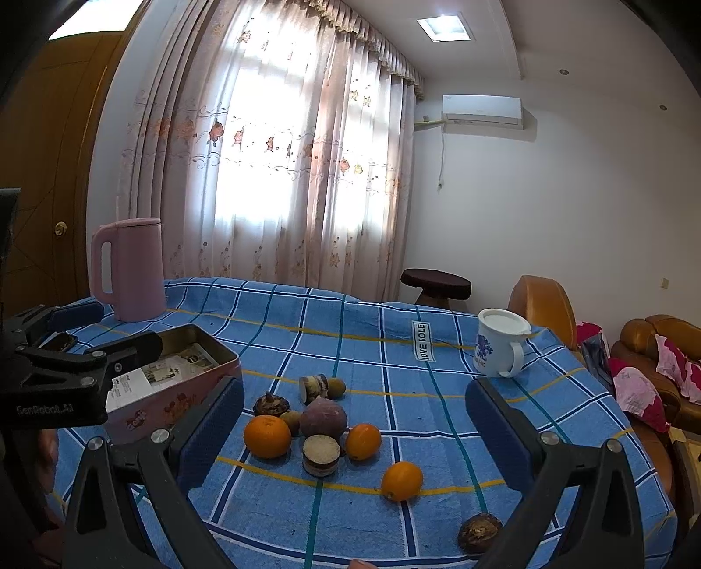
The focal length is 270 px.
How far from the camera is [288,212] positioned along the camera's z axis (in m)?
1.489

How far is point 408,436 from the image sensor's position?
0.893 ft

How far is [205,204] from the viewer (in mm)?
1049

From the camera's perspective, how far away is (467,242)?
2357 mm

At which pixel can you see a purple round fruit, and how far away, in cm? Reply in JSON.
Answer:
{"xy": [323, 418], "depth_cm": 23.8}

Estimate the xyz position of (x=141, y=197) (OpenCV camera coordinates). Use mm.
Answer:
(-853, -419, 773)

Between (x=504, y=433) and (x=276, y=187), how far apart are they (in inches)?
60.85

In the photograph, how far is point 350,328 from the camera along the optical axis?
1.676ft

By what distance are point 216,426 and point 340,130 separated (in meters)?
1.882

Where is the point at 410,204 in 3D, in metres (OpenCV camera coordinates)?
(0.587, -0.998, 2.590)

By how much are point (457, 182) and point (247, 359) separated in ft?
8.376

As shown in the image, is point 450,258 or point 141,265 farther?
point 450,258

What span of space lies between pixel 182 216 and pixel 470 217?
2320mm

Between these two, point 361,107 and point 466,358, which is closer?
point 466,358

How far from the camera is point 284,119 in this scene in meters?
1.221

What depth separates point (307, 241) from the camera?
1.611 metres

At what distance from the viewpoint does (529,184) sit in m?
1.890

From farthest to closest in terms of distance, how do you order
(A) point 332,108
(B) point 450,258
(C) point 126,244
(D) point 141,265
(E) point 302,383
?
(B) point 450,258, (A) point 332,108, (D) point 141,265, (C) point 126,244, (E) point 302,383
